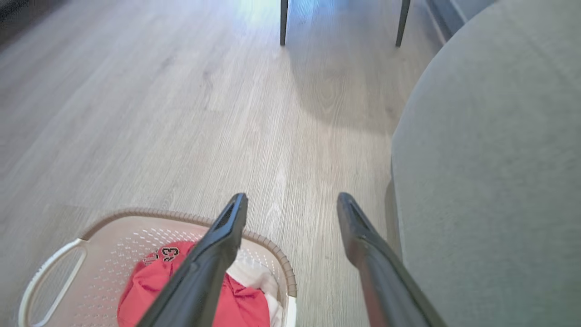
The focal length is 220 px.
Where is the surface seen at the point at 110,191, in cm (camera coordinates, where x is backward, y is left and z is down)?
(-50.6, 40.9, 6.9)

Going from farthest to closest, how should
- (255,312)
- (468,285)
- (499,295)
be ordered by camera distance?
1. (255,312)
2. (468,285)
3. (499,295)

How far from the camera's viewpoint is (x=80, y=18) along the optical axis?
1.043 m

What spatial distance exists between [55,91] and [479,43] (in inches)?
44.18

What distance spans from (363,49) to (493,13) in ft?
1.841

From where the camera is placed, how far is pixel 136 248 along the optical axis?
34.2 cm

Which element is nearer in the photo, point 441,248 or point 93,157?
point 441,248

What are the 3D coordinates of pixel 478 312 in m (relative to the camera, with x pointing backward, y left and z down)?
(-0.167, -0.146, 0.117)

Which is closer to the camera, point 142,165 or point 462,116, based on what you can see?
point 462,116

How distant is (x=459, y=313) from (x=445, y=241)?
60 millimetres

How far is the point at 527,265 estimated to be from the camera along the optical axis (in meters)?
0.138

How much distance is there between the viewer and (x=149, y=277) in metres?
0.320

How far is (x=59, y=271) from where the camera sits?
405 mm

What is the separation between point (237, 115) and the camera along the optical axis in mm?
615

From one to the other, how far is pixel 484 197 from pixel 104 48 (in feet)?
3.994

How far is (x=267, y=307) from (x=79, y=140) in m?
0.671

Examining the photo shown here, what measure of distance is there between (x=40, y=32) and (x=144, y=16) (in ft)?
1.798

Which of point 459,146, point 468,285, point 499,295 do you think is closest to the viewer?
point 499,295

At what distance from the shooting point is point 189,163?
53.7 cm

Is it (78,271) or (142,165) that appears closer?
(78,271)

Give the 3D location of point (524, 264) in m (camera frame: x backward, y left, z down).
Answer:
(-0.141, -0.154, 0.068)

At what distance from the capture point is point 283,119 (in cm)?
59.5

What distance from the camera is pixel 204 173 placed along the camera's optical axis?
1.699 feet
